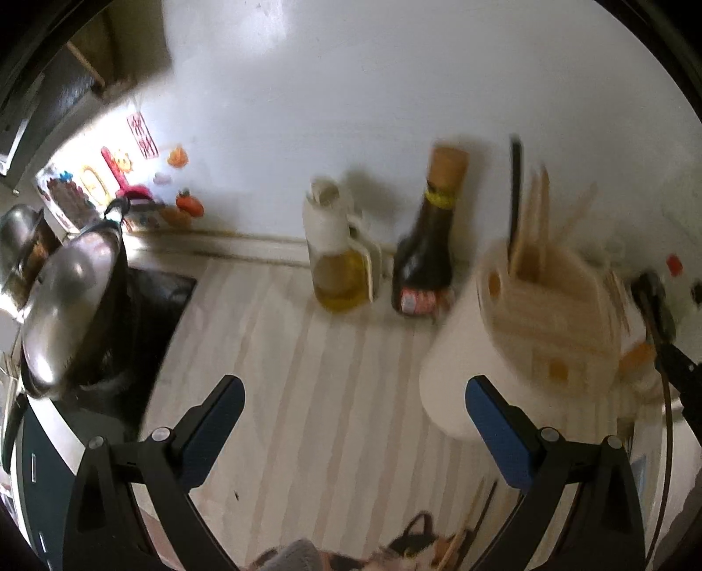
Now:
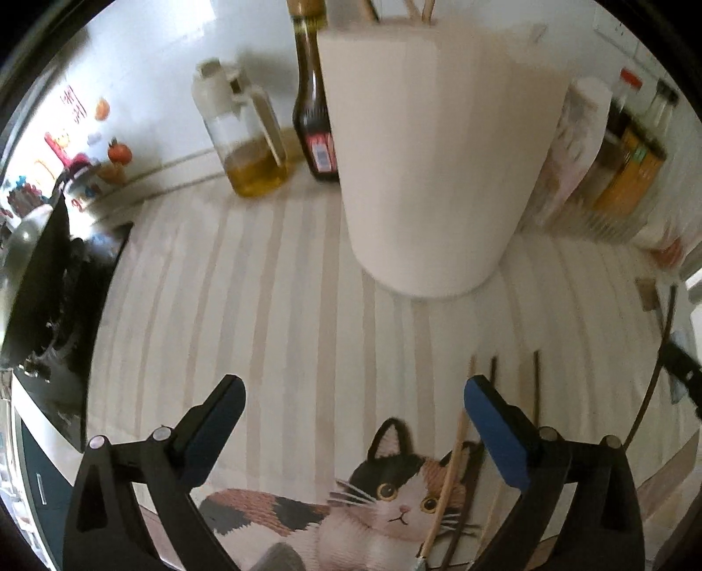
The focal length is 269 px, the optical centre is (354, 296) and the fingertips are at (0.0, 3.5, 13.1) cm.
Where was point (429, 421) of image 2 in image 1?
[445, 517]
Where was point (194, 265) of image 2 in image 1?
[275, 366]
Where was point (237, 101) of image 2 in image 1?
[352, 245]
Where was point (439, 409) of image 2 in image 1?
[453, 511]
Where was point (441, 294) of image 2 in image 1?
[473, 439]
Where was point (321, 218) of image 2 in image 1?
[396, 353]
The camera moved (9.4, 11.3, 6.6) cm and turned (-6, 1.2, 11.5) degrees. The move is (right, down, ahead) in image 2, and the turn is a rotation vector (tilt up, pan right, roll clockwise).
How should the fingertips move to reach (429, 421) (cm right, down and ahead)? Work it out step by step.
Match in image 1: (445, 517)
Lens distortion: too large to triangulate
Estimated depth ≈ 19.3 cm
Right of the camera ≈ 6.0 cm
Down from the camera ≈ 10.0 cm
Offset = (right, down, depth) - fingertips = (6.0, 10.0, 19.3) - (0.0, 3.5, 13.1) = (6.0, 6.5, 6.2) cm
Would closing now pinch that exact spot? no
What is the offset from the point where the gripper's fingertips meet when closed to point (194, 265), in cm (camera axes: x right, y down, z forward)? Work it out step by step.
Match in image 1: (275, 366)
Lens distortion: too large to triangulate
Estimated depth ≈ 27.8 cm
Right of the camera ≈ -19.0 cm
Down from the camera ≈ -3.7 cm
Offset = (right, down, depth) - fingertips = (-19.0, -3.7, 27.8) - (0.0, 3.5, 13.1) = (-19.0, -7.2, 14.7) cm
Would closing now pinch that exact spot? no
